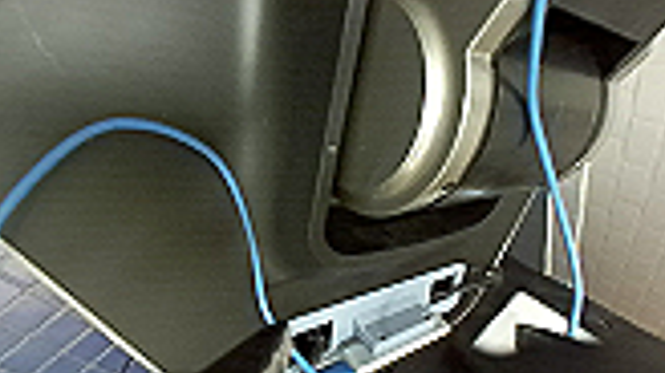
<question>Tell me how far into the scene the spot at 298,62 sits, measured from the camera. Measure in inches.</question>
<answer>About 7.2 inches from the camera.</answer>
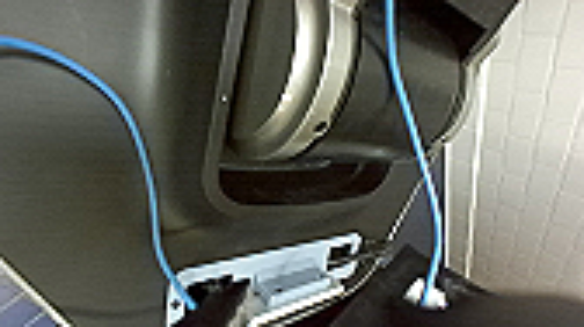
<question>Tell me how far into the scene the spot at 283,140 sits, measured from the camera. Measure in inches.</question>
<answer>About 6.6 inches from the camera.</answer>
